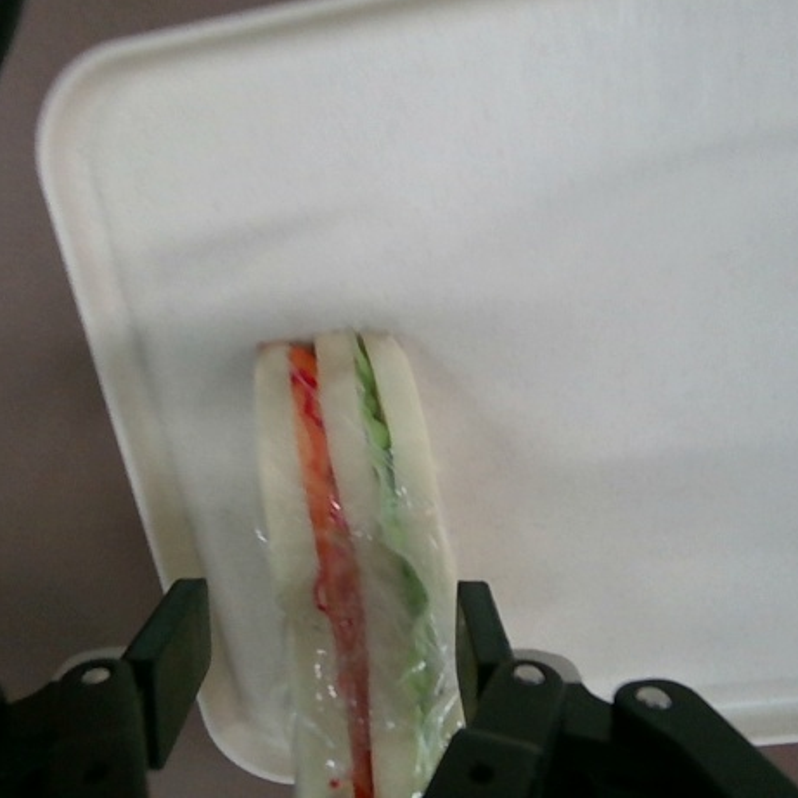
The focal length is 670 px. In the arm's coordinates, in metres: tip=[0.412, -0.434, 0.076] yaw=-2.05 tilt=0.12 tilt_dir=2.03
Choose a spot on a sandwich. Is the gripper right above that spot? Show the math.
Sandwich: pixel (347, 539)
Going straight down, the gripper lands at: (342, 577)
Offset right in the image: about 0.000 m
Offset up in the image: about 0.008 m
Image right, in the arm's axes = (cos(yaw), sin(yaw)) = (cos(-2.05), sin(-2.05)) = (-0.461, -0.887)
Image up, in the arm's axes = (-sin(yaw), cos(yaw)) = (0.887, -0.461)
Move = offset right * image right + offset up * image up = 0.000 * (-0.461, -0.887) + 0.008 * (0.887, -0.461) = (0.007, -0.004) m
Target = tip + move = (0.412, -0.434) + (0.007, -0.004) = (0.419, -0.438) m
Length of the move = sqrt(0.007^2 + (-0.004)^2) = 0.008 m
Lined up (within 0.02 m)? 0.008 < 0.02, so yes
